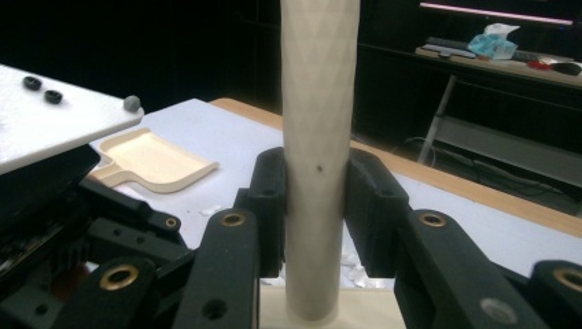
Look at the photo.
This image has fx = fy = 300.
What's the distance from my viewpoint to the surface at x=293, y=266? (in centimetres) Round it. 10 cm
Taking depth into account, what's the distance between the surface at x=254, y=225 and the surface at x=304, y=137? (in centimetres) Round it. 3 cm
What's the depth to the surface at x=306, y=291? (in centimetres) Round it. 10 cm
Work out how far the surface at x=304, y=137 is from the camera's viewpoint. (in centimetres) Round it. 9 cm
